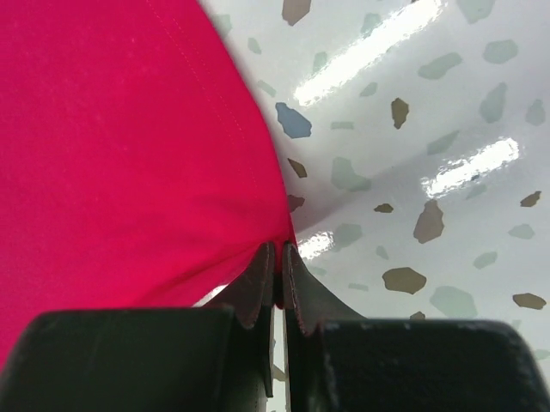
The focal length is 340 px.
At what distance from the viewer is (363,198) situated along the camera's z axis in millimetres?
168

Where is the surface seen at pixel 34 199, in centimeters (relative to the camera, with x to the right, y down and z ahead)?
(-16.2, -0.8, 21.9)

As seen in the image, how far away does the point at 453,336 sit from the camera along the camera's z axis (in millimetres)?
32

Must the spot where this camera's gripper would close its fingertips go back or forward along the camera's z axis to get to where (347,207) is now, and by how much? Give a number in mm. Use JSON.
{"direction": "forward", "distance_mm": 22}

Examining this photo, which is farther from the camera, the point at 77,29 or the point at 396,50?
the point at 77,29

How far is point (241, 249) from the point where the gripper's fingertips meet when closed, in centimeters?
4.7

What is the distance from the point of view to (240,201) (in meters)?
0.18

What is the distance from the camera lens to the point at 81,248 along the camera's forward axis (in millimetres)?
224

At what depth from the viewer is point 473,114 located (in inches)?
5.59

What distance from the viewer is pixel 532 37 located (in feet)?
0.42

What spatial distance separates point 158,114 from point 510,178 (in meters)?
0.17

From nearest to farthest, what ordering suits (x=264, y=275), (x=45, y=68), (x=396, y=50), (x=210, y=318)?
(x=210, y=318) < (x=264, y=275) < (x=396, y=50) < (x=45, y=68)

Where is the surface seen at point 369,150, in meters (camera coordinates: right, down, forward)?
(0.041, -0.029, 0.159)

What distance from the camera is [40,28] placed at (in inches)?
6.95

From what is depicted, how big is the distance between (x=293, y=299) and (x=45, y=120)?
19.5 cm

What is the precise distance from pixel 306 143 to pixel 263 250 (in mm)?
62

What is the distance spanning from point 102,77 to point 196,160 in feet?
0.22

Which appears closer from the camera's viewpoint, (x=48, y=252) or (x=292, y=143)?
(x=292, y=143)

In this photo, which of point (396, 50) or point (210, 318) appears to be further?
point (396, 50)

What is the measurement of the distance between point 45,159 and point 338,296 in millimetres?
195

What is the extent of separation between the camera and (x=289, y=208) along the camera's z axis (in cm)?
18.1

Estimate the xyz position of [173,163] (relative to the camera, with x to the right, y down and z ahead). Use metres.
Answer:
(-0.059, -0.026, 0.185)

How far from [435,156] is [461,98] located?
2.6 centimetres

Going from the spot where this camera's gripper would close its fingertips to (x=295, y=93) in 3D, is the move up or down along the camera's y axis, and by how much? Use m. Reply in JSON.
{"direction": "up", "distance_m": 0.074}

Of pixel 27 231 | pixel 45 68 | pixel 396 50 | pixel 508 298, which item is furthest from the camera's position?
pixel 27 231

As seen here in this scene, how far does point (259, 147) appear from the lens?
0.17 metres

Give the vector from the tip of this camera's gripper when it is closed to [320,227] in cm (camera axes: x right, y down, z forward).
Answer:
(2.2, -1.0, 3.0)
